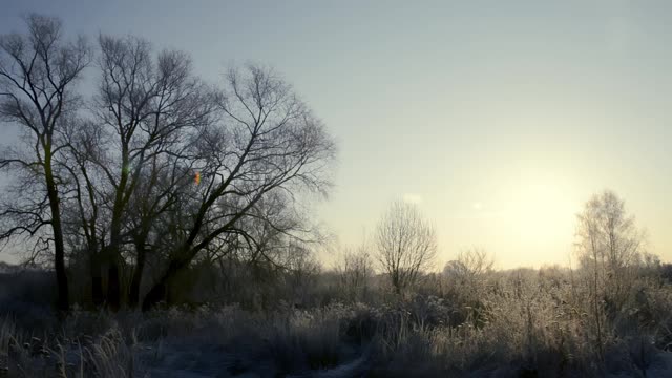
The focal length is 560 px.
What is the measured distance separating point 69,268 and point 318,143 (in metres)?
11.2

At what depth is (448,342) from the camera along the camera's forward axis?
6742 mm

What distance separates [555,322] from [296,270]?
1689 centimetres

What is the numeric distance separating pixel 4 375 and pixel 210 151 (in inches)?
624

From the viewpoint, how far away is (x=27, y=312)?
2088 cm

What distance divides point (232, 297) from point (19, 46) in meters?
12.7

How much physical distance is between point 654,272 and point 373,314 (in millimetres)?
13606

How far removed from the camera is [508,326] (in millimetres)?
6883

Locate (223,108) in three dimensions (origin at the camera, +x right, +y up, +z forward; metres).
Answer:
(-4.53, 3.22, 22.59)

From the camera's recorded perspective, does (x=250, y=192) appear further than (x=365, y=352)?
Yes

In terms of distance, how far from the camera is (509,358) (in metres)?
6.20

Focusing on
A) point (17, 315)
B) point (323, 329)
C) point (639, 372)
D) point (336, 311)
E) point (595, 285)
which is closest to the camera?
point (639, 372)

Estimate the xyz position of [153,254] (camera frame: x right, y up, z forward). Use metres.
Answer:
(-7.13, -2.57, 22.03)

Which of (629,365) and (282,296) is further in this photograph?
(282,296)

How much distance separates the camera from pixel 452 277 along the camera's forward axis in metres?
17.1

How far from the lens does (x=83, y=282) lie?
76.6ft

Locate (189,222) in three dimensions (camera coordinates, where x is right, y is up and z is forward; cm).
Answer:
(-571, -129, 2194)

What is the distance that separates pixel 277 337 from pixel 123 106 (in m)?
16.8

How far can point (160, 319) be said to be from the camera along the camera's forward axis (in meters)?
12.9

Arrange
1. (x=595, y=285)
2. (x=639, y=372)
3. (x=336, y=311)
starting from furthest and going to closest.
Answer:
(x=336, y=311), (x=595, y=285), (x=639, y=372)

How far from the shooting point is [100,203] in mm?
21328

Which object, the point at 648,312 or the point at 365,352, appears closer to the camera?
the point at 365,352

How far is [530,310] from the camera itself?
22.5ft
